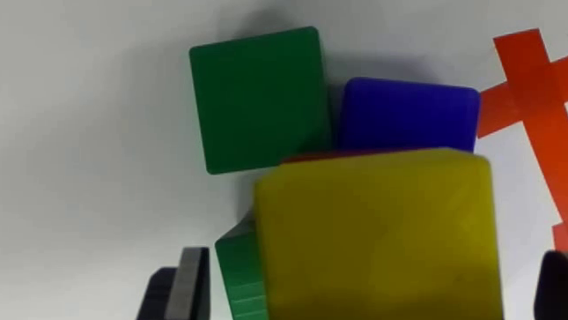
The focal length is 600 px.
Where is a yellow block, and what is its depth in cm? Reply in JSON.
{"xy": [378, 230], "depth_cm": 12.7}
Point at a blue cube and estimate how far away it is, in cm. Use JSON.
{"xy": [397, 114], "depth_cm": 22.0}
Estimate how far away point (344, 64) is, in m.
0.270
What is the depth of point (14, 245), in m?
0.306
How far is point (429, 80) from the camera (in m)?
0.264
